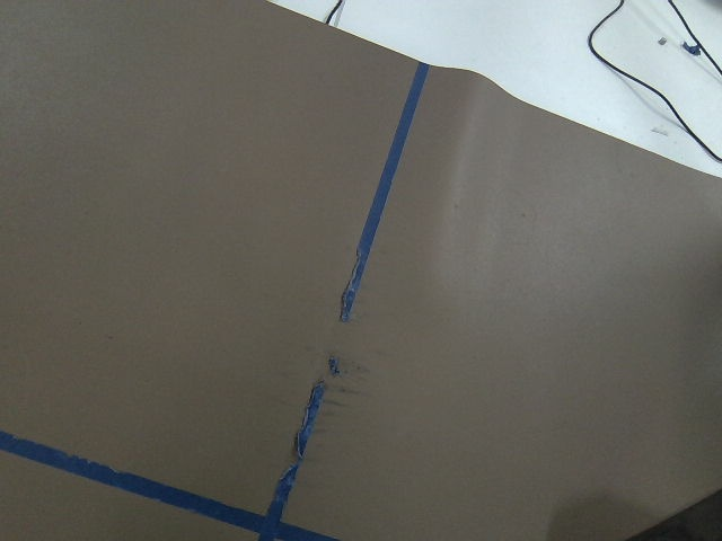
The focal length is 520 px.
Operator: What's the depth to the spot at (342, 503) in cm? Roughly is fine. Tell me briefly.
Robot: The depth of the spot at (342, 503) is 35 cm.
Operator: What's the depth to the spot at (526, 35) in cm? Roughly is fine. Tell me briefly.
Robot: The depth of the spot at (526, 35) is 67 cm.
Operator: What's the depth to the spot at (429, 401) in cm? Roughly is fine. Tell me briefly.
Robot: The depth of the spot at (429, 401) is 38 cm.
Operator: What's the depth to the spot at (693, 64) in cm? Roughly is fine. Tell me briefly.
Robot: The depth of the spot at (693, 64) is 70 cm.
